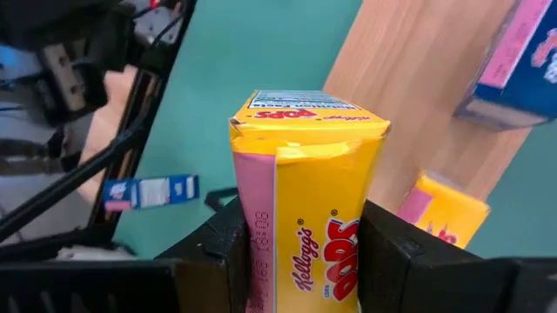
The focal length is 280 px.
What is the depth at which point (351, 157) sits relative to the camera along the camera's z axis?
0.070 m

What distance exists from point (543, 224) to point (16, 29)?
1.481ft

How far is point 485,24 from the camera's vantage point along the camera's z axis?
0.264m

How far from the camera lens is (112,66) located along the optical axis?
41.3 cm

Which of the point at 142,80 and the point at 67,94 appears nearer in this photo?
the point at 67,94

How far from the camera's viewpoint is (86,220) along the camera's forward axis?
553mm

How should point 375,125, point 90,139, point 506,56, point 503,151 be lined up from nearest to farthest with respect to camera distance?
1. point 375,125
2. point 506,56
3. point 503,151
4. point 90,139

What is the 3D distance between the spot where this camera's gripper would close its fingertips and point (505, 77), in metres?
0.145

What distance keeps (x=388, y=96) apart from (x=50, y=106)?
296 mm

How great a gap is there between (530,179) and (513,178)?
1.3cm

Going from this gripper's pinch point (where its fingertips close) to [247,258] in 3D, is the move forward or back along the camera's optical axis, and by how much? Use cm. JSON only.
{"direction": "back", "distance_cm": 2.7}

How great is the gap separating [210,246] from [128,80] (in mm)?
558

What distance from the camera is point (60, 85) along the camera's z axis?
0.615 feet

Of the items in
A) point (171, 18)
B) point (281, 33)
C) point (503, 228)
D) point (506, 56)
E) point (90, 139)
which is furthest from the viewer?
point (90, 139)

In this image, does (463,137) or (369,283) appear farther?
(463,137)

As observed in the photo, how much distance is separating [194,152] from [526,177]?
436 mm

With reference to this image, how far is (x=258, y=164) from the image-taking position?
7.2cm

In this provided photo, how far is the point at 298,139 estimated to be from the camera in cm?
7.2

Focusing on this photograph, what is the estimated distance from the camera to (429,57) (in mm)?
285

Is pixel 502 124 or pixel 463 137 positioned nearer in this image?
pixel 502 124

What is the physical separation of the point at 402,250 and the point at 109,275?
2.18 inches

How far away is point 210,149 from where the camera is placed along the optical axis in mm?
460

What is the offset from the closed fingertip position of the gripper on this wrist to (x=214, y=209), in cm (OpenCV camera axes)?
(-11.3, 6.8, 35.2)

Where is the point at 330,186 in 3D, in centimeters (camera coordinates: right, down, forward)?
(1.3, 0.8, 7.1)

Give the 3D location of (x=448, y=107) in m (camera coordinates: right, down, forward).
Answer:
(0.170, -0.048, 0.279)

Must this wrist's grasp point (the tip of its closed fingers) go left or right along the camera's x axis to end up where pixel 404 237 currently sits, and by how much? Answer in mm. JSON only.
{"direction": "right", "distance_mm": 20}

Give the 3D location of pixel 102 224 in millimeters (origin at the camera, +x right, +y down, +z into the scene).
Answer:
(-346, 136, 555)
